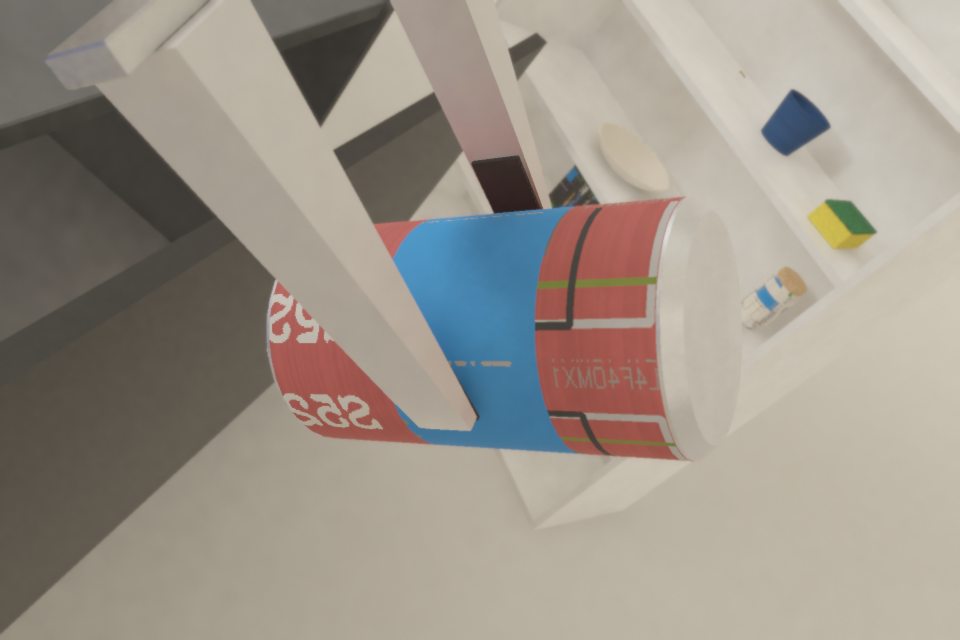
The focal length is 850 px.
Operator: i need the depth for the point at (727, 519)
Use millimeters. Just the number.
Robot: 2009
Operator: In terms of distance from the camera, by what margin does the point at (831, 411) exceed the point at (175, 33)? Use millimeters. Just the number.
Robot: 2581
Operator: What's the camera depth reading for the point at (399, 431)? Use millimeters. Just the number.
Robot: 237
Operator: i need the depth for the can at (548, 332)
Use millimeters. Just the number.
Robot: 198
Operator: So is the point at (125, 606) further from the camera than 2600 millimeters, would you say?
Robot: No
Operator: Give me the depth of the point at (213, 1). Use millimeters. Just the number.
Robot: 140
